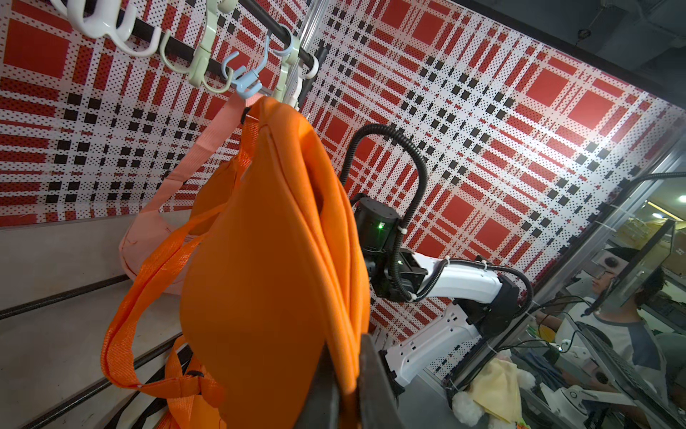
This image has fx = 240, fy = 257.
What's the camera's distance to point (392, 340) in millimetres? Just the number.
Answer:
850
What's the camera's distance to point (586, 195) in millimetres? Just the number.
Answer:
627
What's the camera's distance to point (588, 190) in millimetres? Just the number.
Answer:
625
What's the camera's distance to point (345, 348) in millimetres? Just the number.
Answer:
67
What's the camera's distance to point (359, 303) in millimetres? Just the number.
Answer:
78
What's the camera's distance to point (577, 198) in millimetres? Just the number.
Answer:
634
Is point (426, 316) less than 330 millimetres from the camera? (Y/N)
Answer:
N
Please compute the straight-line distance between point (588, 190) and point (586, 195). In millimetres, please. Just the number.
Answer:
11
